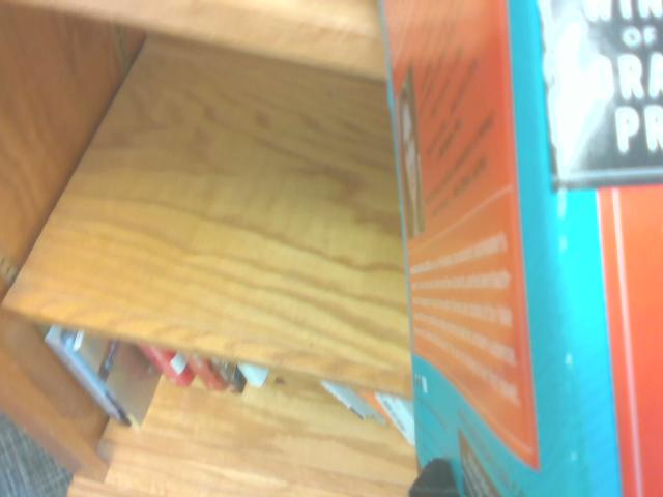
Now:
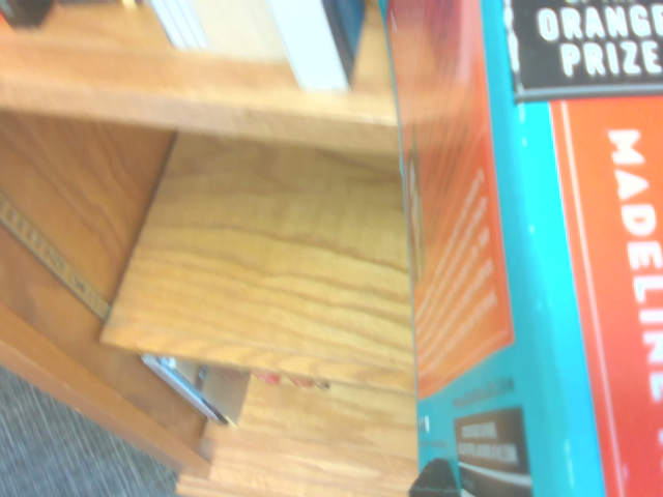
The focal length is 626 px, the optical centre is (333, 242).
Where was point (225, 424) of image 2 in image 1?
[127, 424]
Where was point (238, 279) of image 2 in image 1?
[160, 254]
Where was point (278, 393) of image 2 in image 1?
[187, 397]
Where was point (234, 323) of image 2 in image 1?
[151, 297]
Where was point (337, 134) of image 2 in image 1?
[282, 37]
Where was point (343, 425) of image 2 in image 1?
[253, 432]
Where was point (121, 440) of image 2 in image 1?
[12, 440]
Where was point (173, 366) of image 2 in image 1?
[77, 347]
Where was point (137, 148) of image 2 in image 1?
[65, 110]
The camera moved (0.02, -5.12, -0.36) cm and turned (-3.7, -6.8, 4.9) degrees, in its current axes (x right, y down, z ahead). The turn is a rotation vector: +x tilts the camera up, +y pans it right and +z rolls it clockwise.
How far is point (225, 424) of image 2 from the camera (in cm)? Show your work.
Match in image 1: (127, 424)
Lens distortion: small
With the camera's turn undone = (127, 424) rotated by (3.7, 6.8, -4.9) degrees = (223, 389)
Parallax in y = 389 - 424 = -35 px
Pixels from centre = 389 - 242 = 147 px
Depth = (focal length × move down - pixels from centre × move ahead) / parallax = (626 × (-5.12) - 147 × (-0.36)) / (-35) = (-3205.12 - (-52.92)) / (-35) = -3152.2 / (-35) = 90.1 cm
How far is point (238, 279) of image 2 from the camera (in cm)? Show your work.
Match in image 1: (160, 254)
Lens distortion: small
With the camera's turn undone = (160, 254) rotated by (3.7, 6.8, -4.9) degrees = (238, 225)
Parallax in y = 225 - 279 = -54 px
Pixels from centre = 225 - 242 = -17 px
Depth = (focal length × move down - pixels from centre × move ahead) / parallax = (626 × (-5.12) - (-17) × (-0.36)) / (-54) = (-3205.12 - 6.12) / (-54) = -3211.24 / (-54) = 59.5 cm
